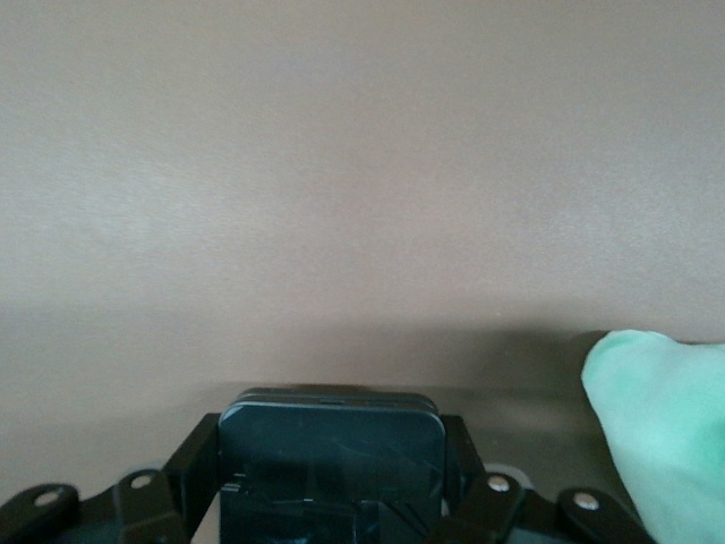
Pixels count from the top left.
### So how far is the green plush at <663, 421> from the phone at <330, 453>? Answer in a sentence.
Between the green plush at <663, 421> and the phone at <330, 453>, the distance is 10.2 cm.

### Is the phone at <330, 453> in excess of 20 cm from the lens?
Nope.

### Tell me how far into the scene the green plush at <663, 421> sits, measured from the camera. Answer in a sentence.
Seen from the camera, the green plush at <663, 421> lies at a depth of 13.3 cm.

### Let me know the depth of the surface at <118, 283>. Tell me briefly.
The depth of the surface at <118, 283> is 17.5 cm.

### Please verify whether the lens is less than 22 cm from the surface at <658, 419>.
Yep.

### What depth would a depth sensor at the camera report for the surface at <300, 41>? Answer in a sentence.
The z-distance from the camera to the surface at <300, 41> is 18.0 cm.

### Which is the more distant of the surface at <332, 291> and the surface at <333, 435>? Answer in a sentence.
Of the surface at <332, 291> and the surface at <333, 435>, the camera is farther from the surface at <332, 291>.

